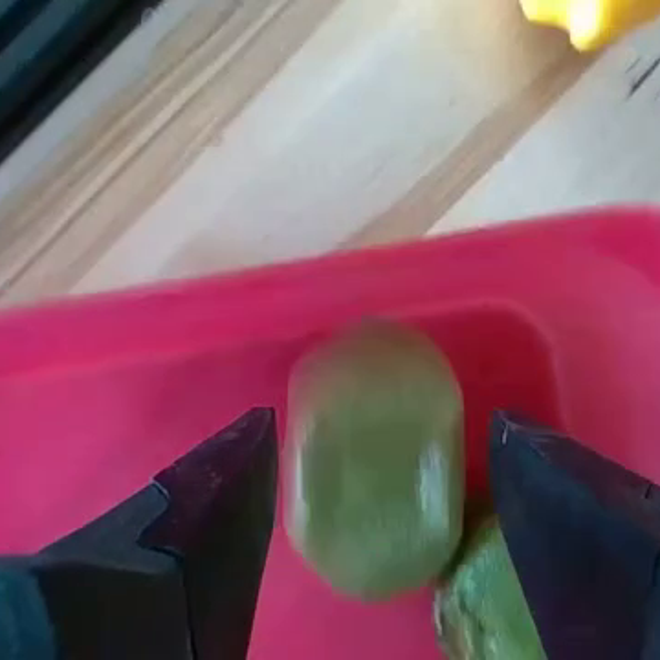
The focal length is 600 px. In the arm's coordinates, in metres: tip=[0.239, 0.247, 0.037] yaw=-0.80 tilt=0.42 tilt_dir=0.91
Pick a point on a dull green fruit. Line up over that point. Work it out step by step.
Dull green fruit: pixel (374, 459)
Going straight down, the gripper lands at: (390, 436)
Offset right in the image: about -0.003 m
Offset up in the image: about -0.004 m
Image right, in the arm's axes = (cos(yaw), sin(yaw)) = (cos(-0.80), sin(-0.80)) = (0.697, -0.717)
Image up, in the arm's axes = (-sin(yaw), cos(yaw)) = (0.717, 0.697)
Move = offset right * image right + offset up * image up = -0.003 * (0.697, -0.717) + (-0.004) * (0.717, 0.697) = (-0.005, -0.001) m
New position = tip + move = (0.239, 0.247) + (-0.005, -0.001) = (0.234, 0.246) m
Length of the move = sqrt((-0.005)^2 + (-0.001)^2) = 0.005 m
Lined up before moving (within 0.02 m)? 0.005 < 0.02, so yes
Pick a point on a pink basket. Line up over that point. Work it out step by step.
Pink basket: pixel (627, 294)
Going straight down, the gripper lands at: (390, 436)
Offset right in the image: about 0.061 m
Offset up in the image: about 0.033 m
Image right, in the arm's axes = (cos(yaw), sin(yaw)) = (cos(-0.80), sin(-0.80)) = (0.697, -0.717)
Image up, in the arm's axes = (-sin(yaw), cos(yaw)) = (0.717, 0.697)
Move = offset right * image right + offset up * image up = 0.061 * (0.697, -0.717) + 0.033 * (0.717, 0.697) = (0.066, -0.021) m
New position = tip + move = (0.239, 0.247) + (0.066, -0.021) = (0.305, 0.226) m
Length of the move = sqrt(0.066^2 + (-0.021)^2) = 0.069 m
Lined up before moving (within 0.02 m)? 0.069 >= 0.02, so no
